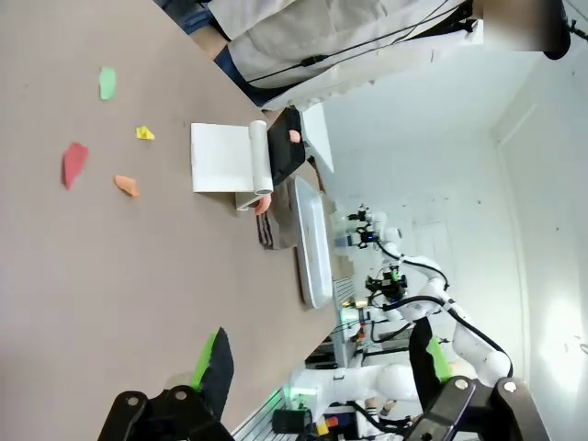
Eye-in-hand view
pixel (539, 183) depth (from camera) ... 256.8 centimetres
lens-to-pixel (62, 158) distance ... 22.2 centimetres
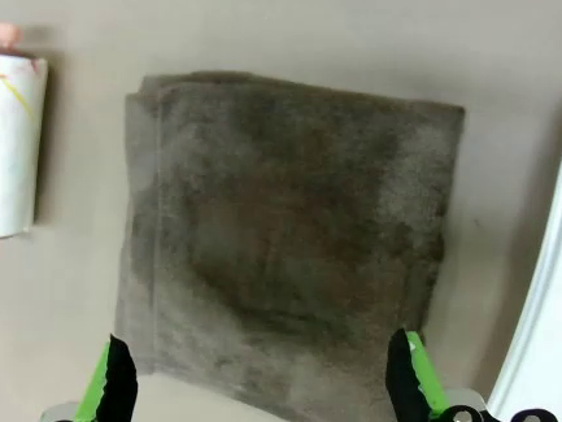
pixel (310, 233) depth (from camera) ... 23.2 centimetres
lens-to-pixel (391, 143) distance ... 20.9 centimetres
